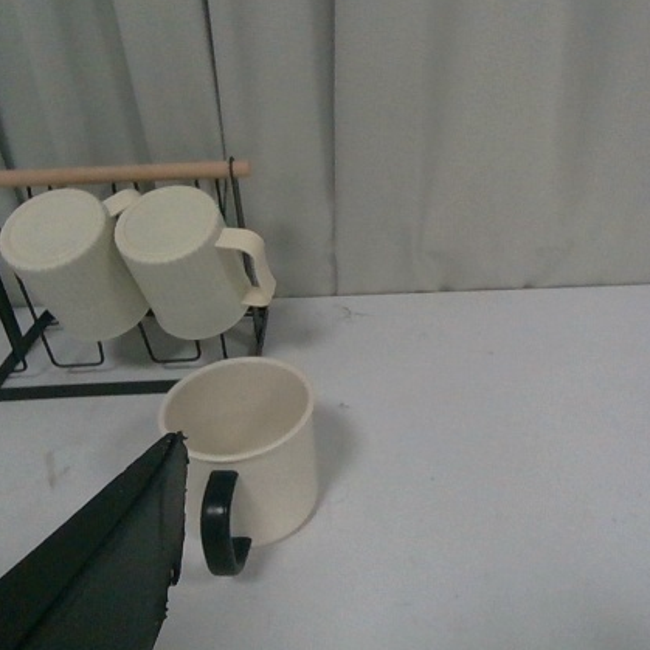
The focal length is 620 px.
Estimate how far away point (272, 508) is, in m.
0.372
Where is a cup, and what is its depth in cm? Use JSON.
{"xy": [241, 410], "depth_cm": 44.0}
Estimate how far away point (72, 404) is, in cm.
51.6
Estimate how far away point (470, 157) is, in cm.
55.3
